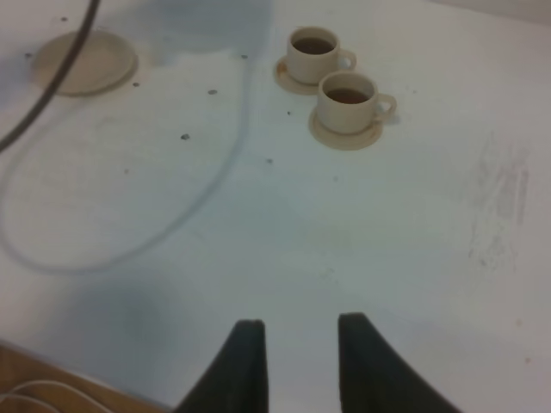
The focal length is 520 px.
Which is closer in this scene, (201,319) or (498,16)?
(201,319)

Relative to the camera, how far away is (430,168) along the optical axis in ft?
1.574

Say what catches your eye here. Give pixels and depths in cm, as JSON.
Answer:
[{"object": "wide saucer", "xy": [84, 63], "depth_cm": 56.0}]

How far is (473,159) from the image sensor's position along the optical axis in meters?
0.487

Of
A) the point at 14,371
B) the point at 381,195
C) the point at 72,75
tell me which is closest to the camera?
the point at 14,371

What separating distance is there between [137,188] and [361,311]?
22.0 centimetres

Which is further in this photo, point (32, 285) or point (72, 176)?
point (72, 176)

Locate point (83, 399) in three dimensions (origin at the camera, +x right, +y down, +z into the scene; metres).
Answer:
(-0.132, 0.131, 0.360)

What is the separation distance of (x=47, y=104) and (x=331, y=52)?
286 mm

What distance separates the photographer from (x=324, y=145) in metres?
0.496

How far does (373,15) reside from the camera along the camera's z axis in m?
0.638

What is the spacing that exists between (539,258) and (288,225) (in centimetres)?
20.0

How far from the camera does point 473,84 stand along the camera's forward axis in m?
0.557

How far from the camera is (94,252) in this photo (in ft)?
1.375

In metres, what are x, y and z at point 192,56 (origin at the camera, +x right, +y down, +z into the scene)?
(-0.094, -0.167, 0.581)

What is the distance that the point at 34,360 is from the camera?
373mm

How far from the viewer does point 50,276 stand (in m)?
0.405

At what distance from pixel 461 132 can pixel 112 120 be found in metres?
0.338
